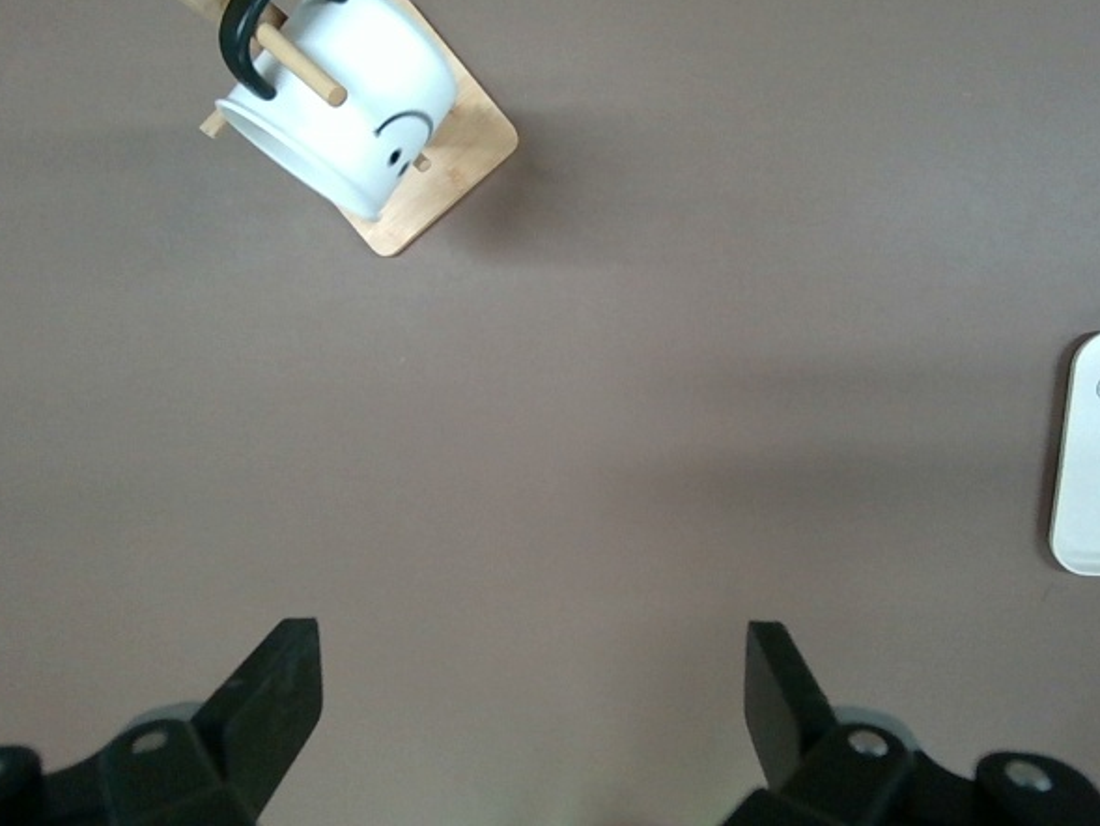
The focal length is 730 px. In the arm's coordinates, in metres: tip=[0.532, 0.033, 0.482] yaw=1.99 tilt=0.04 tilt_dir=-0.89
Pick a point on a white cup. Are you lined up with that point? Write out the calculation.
White cup: pixel (352, 152)
Where the gripper would land: (587, 401)
Error right in the picture ≈ -0.103 m
Error up in the picture ≈ 0.157 m
Picture right, in the arm's axes = (cos(yaw), sin(yaw)) = (cos(1.99), sin(1.99)) = (-0.407, 0.913)
Picture up, in the arm's axes = (-sin(yaw), cos(yaw)) = (-0.913, -0.407)
Move = error right * picture right + error up * picture up = -0.103 * (-0.407, 0.913) + 0.157 * (-0.913, -0.407) = (-0.101, -0.158) m
New position = tip + move = (0.532, 0.033) + (-0.101, -0.158) = (0.431, -0.125) m
Distance to move = sqrt((-0.101)^2 + (-0.158)^2) = 0.188 m
Lined up (within 0.02 m)? 0.188 >= 0.02, so no
